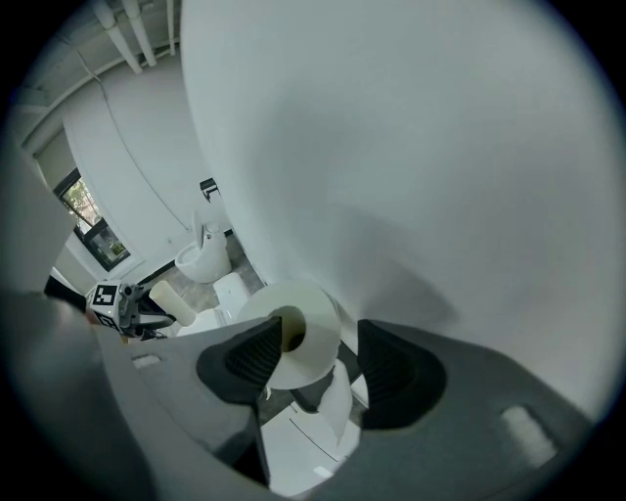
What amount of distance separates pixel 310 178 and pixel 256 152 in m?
0.069

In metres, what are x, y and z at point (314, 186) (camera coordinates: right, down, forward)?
(0.000, -0.031, 0.074)

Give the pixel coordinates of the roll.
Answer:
(312,338)

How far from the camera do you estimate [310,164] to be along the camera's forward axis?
67mm

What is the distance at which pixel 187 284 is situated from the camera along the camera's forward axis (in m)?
1.947

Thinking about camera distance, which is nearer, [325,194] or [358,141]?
[358,141]

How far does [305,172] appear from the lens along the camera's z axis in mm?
73

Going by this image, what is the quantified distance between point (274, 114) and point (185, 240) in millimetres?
2431

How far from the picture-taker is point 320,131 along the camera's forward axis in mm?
51

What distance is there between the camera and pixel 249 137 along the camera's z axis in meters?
0.101

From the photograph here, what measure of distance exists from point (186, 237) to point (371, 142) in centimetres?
244.6

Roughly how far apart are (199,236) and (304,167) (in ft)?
5.334

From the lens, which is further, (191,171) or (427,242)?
(191,171)

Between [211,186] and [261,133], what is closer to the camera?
[261,133]

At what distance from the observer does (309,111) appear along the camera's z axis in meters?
0.049

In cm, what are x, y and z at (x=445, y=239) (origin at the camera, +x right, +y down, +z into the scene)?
(4.0, -0.2, 3.6)

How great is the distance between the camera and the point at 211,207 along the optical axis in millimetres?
1646

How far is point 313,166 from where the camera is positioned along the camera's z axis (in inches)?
2.61
